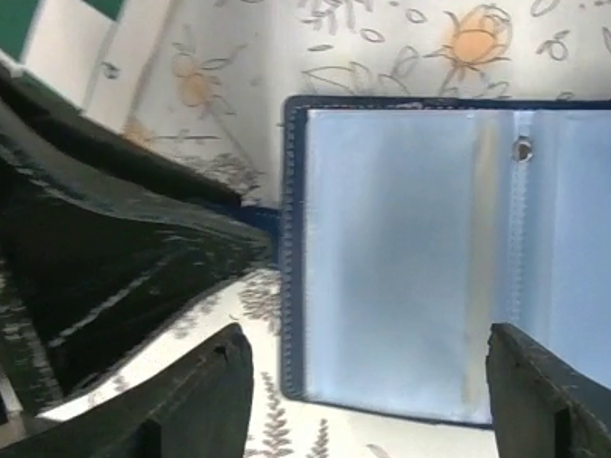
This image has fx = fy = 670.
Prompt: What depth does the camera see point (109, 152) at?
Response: ~19.7 cm

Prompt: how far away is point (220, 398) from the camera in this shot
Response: ~12.3 cm

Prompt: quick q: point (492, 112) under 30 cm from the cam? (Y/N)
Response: Y

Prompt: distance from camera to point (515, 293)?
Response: ~19.8 cm

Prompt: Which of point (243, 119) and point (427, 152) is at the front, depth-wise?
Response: point (427, 152)

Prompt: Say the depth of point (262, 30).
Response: ~23.6 cm

